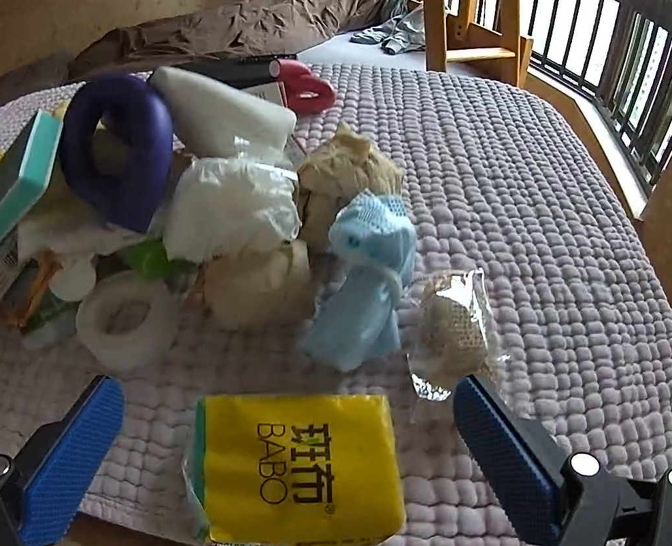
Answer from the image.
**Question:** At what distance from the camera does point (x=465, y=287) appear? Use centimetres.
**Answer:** The depth is 18.7cm.

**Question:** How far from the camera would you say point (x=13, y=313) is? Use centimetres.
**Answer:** Looks like 15.6cm.

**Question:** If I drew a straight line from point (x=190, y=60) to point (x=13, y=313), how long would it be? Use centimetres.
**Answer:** Roughly 141.4cm in a straight line.

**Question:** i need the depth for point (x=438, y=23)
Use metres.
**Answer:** Estimated at 0.987m.

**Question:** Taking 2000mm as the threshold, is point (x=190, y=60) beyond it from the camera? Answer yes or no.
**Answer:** no

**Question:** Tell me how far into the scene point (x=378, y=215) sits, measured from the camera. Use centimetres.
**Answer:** 16.4cm from the camera.

